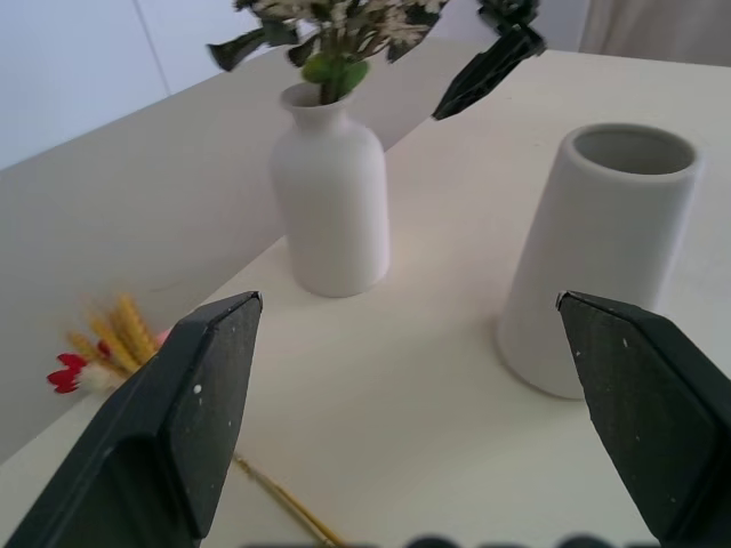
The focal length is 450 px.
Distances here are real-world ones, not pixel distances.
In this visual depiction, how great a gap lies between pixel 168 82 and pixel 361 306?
60.6cm

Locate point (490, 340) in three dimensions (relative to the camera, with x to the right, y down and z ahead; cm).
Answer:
(8.3, 4.4, 30.3)

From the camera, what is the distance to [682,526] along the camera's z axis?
0.063m

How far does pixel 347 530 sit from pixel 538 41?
0.320m

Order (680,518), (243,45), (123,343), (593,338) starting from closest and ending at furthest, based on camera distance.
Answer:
1. (680,518)
2. (593,338)
3. (243,45)
4. (123,343)

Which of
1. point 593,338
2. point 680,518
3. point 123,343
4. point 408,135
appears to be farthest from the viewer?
point 408,135

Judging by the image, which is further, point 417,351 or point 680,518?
point 417,351

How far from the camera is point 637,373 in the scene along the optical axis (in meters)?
0.073

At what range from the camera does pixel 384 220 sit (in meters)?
0.335

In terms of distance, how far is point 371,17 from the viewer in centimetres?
22.8

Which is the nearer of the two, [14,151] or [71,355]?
[71,355]

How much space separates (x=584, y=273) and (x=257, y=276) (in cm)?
25.2

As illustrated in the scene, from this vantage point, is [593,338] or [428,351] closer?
[593,338]

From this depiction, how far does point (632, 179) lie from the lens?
185mm

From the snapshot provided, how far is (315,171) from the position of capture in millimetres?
281

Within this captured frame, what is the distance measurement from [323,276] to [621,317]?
0.885 ft

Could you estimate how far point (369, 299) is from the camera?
344 mm

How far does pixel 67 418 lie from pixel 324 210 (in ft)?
0.711

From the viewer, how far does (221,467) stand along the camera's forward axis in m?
0.077

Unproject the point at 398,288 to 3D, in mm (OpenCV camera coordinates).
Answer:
(24, 9, 350)

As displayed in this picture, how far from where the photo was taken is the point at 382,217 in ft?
1.078

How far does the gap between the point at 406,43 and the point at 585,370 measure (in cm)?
21.3

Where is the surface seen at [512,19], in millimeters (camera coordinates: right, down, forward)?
(94, -168, 288)
